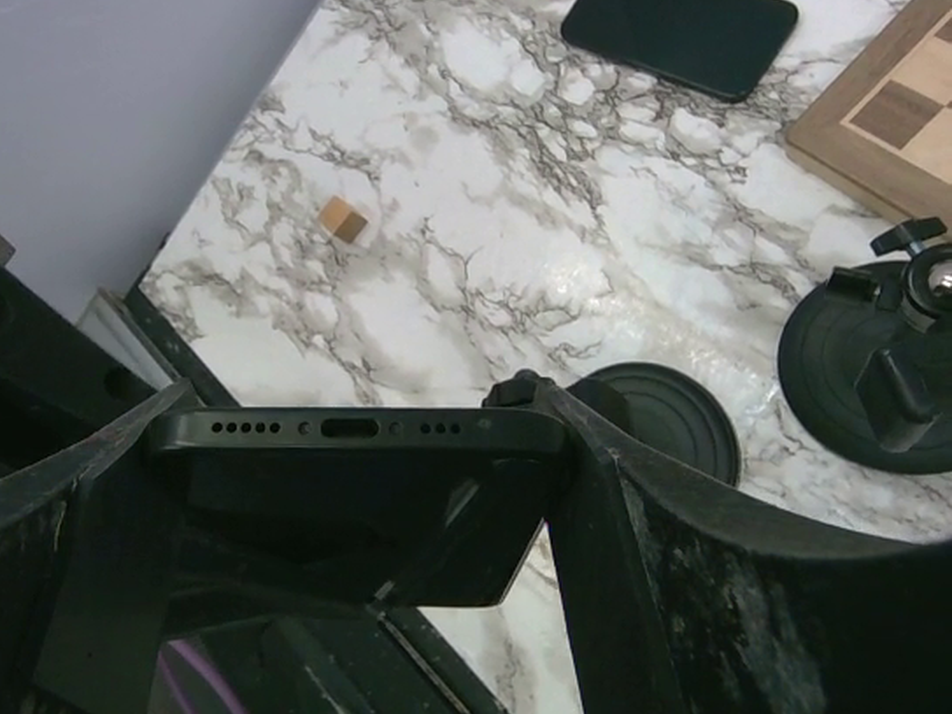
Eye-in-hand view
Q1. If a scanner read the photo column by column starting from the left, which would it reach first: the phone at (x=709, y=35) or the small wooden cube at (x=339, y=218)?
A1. The small wooden cube.

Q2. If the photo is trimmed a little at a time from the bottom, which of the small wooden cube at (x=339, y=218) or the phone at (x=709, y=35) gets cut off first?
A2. The small wooden cube.

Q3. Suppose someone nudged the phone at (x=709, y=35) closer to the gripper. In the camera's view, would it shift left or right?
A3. Left.

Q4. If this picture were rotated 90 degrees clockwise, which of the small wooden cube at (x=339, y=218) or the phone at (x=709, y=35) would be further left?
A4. The small wooden cube.

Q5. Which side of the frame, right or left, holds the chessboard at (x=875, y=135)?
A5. Right.

